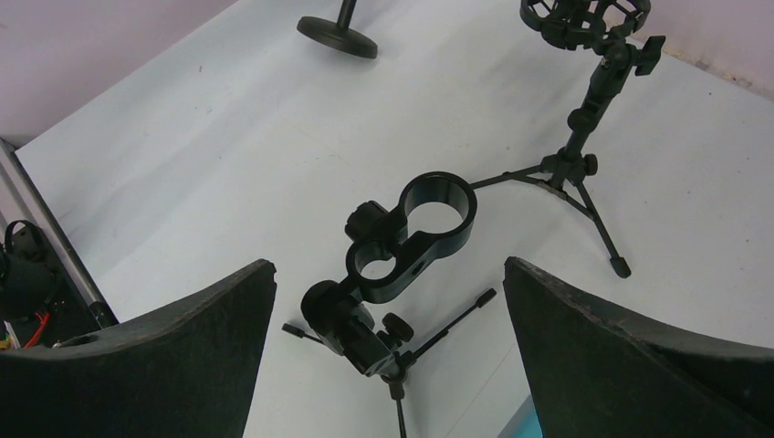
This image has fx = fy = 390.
Please tell me the depth of the black round disc at x=320, y=29 as seen from the camera.
[a] 83 centimeters
[b] 50 centimeters
b

How much left-right adjustment before the fingers are lined up with the black round disc at x=320, y=29?
[a] right by 9 centimeters
[b] left by 9 centimeters
b

